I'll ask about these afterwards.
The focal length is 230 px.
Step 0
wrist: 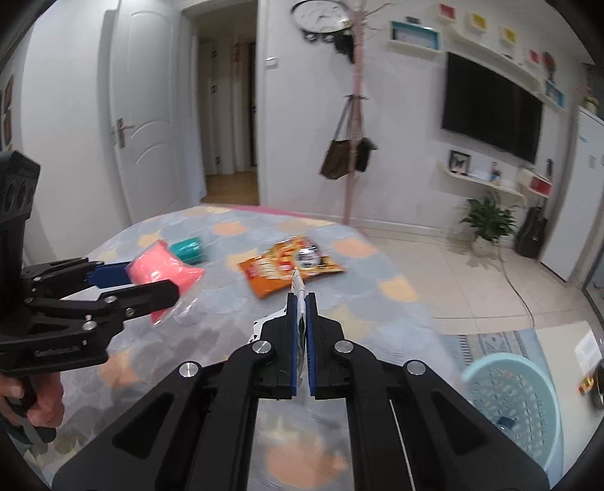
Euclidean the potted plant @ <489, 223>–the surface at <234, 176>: 9.7 feet.
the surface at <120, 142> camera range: 3.2 feet.
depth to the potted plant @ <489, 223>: 4.3 feet.
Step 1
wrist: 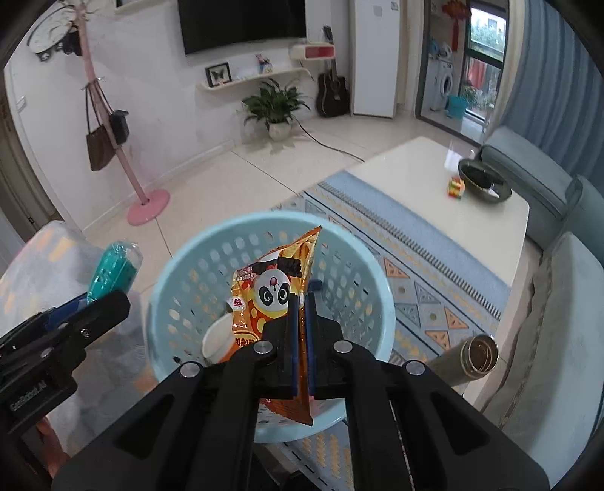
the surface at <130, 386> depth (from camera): 1.0 feet.
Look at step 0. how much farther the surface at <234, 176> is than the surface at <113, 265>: 9.3 feet.
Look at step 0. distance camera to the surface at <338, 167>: 4.4 feet.
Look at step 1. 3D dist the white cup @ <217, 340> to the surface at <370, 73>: 7.9 feet.
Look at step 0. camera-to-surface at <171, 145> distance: 5.1 feet.
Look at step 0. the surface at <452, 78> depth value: 3.3 feet.
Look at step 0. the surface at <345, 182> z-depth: 5.5 feet.
